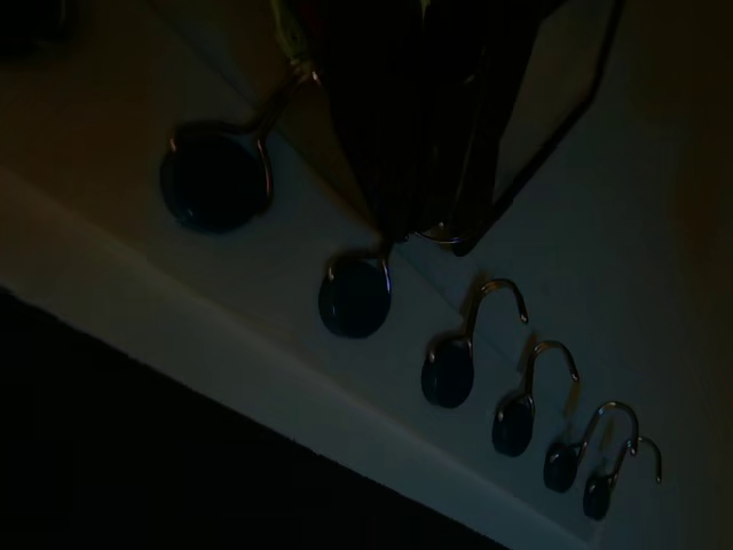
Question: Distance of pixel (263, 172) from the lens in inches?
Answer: ~3.8 inches

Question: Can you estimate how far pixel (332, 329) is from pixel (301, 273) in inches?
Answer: ~0.6 inches

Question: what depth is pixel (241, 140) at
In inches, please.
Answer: ~3.6 inches

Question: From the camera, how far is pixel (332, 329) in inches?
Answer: ~4.3 inches

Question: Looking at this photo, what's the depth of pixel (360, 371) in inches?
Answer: ~4.6 inches

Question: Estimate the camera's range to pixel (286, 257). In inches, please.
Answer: ~4.0 inches

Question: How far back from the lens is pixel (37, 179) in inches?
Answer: ~2.9 inches

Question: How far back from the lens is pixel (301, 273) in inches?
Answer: ~4.1 inches

